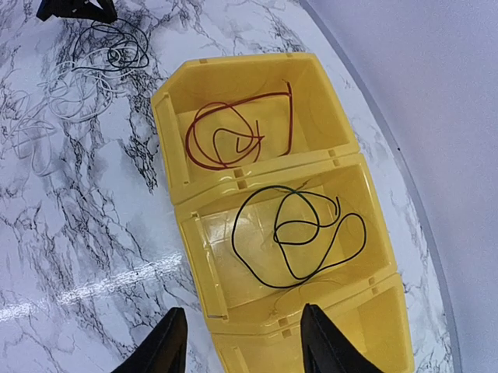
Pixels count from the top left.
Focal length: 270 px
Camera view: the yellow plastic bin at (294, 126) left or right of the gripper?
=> right
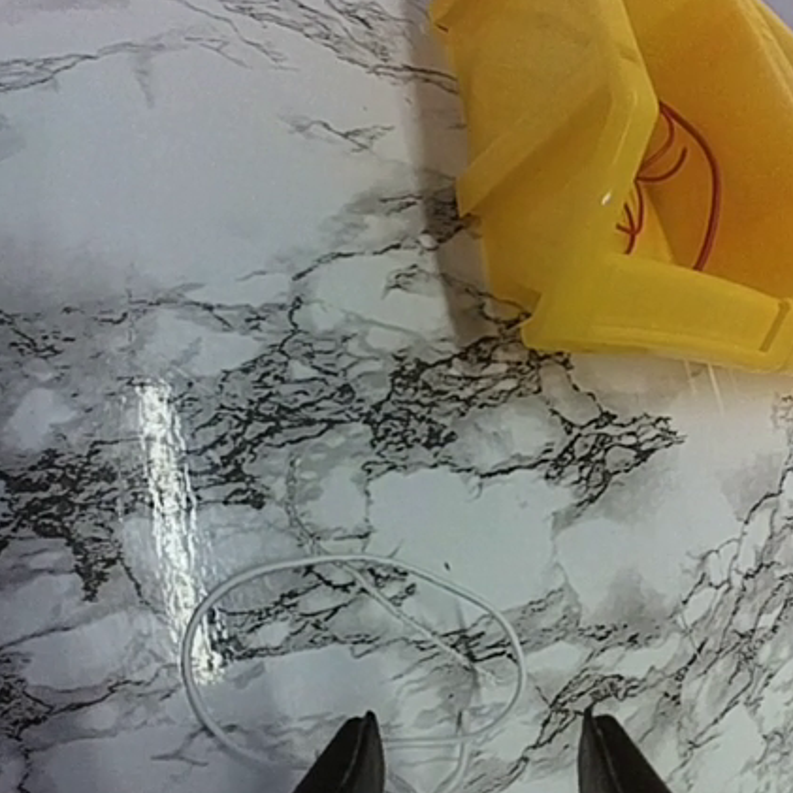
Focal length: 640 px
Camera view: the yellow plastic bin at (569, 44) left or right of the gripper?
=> right
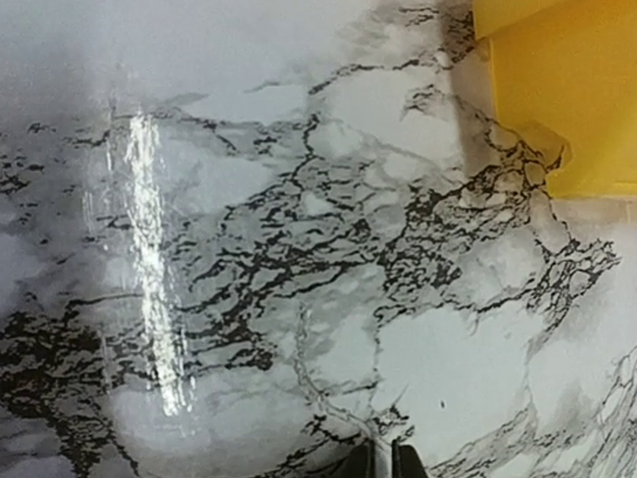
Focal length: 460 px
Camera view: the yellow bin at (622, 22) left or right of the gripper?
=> right
